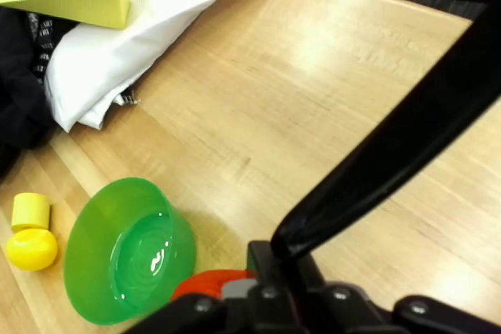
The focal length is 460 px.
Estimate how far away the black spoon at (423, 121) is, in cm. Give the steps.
Physical size: about 1.4 cm
Edge pixels: (402, 100), (448, 145)
Size in pixels = sqrt((448 - 402)^2 + (145 - 100)^2) = 64 px
Depth = focal length * physical size / size in pixels = 460 * 1.4 / 64 = 10.1 cm
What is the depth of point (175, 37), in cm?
45.6
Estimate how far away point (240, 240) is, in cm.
35.4
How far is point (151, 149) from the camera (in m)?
0.44
